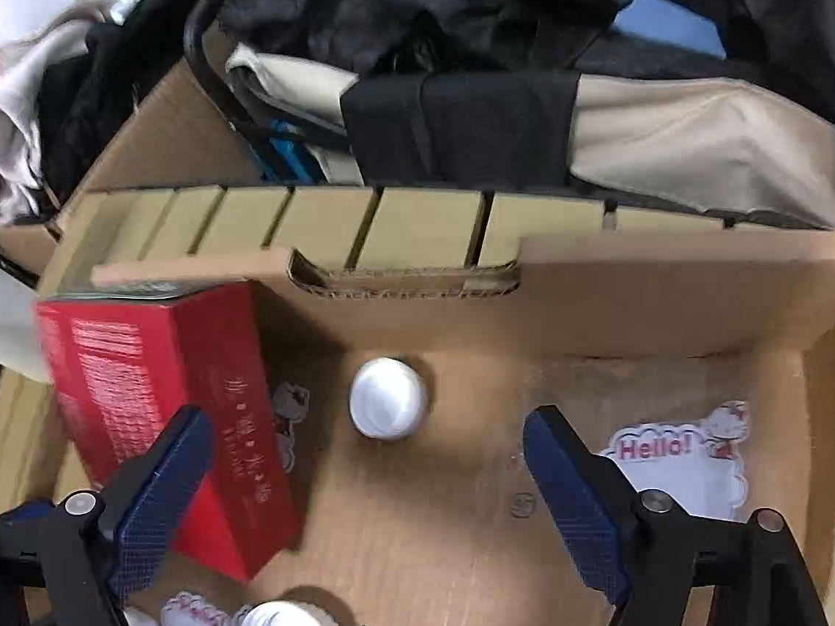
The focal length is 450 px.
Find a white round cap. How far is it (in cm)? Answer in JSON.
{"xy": [386, 400], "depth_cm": 16.6}
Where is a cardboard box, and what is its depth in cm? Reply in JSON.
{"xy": [431, 545], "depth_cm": 14.2}
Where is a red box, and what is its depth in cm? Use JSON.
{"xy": [126, 360], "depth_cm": 13.0}
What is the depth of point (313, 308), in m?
0.16
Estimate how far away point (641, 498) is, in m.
0.07
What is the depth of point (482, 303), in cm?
13.1
